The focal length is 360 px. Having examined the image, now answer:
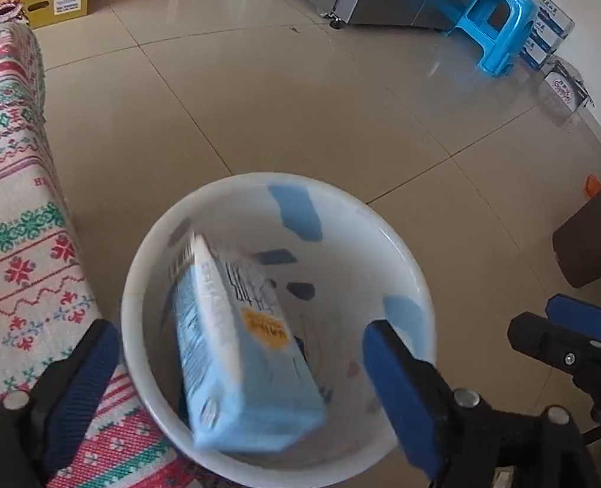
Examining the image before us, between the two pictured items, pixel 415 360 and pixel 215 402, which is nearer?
pixel 415 360

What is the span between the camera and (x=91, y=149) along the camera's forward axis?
534mm

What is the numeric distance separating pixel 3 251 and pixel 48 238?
2.7cm

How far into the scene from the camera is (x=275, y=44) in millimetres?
876

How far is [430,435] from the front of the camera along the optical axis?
2.76 inches

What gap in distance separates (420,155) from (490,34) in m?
1.184

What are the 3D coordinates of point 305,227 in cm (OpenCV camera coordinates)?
(0.4, -1.3, 27.2)

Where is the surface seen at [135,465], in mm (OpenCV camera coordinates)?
(-68, 99, 126)

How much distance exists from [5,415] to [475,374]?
0.736 m

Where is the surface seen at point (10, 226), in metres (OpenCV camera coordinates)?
(-0.154, -0.008, 0.149)

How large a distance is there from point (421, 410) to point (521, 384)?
80.7cm

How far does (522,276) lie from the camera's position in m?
0.815

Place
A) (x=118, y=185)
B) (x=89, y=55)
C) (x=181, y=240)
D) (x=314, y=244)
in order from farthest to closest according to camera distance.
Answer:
(x=89, y=55) → (x=118, y=185) → (x=314, y=244) → (x=181, y=240)

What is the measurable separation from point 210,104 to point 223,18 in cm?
40.3

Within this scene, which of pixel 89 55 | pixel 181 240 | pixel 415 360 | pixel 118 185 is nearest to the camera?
pixel 415 360

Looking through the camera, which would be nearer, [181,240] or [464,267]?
[181,240]

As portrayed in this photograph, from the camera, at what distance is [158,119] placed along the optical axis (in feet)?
2.022

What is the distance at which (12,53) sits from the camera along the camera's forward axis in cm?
20.0

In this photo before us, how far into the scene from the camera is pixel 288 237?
11.17 inches

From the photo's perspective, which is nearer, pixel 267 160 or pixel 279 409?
pixel 279 409

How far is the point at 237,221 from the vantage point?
0.799 feet

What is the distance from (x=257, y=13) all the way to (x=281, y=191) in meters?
0.976

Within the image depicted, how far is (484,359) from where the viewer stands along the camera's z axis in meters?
0.647
